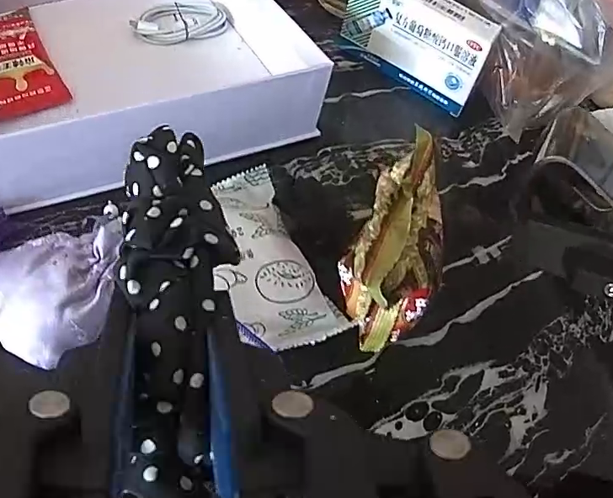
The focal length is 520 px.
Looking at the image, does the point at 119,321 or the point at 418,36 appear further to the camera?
the point at 418,36

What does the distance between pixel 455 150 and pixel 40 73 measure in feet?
1.00

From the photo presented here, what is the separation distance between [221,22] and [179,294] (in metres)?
0.33

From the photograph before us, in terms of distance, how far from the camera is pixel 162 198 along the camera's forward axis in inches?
4.62

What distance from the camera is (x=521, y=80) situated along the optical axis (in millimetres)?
374

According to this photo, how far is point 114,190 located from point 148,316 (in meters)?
0.20

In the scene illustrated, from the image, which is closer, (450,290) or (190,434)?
(190,434)

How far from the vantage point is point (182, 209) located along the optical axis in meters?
0.12

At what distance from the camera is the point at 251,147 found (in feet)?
1.04

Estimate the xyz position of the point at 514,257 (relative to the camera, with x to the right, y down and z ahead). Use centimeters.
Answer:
(14.1, 1.0, 32.9)

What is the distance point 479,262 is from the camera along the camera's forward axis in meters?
0.32

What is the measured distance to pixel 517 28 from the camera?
0.35 meters

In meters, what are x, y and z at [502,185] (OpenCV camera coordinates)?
(0.148, -0.041, 0.365)

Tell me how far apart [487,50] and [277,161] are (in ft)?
0.58

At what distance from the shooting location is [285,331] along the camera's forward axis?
229mm

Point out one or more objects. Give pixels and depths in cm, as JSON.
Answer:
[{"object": "black polka-dot fabric scrunchie", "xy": [168, 260], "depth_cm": 11.2}]

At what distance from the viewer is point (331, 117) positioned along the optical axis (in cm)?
36.1

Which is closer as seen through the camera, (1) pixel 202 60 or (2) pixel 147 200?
(2) pixel 147 200
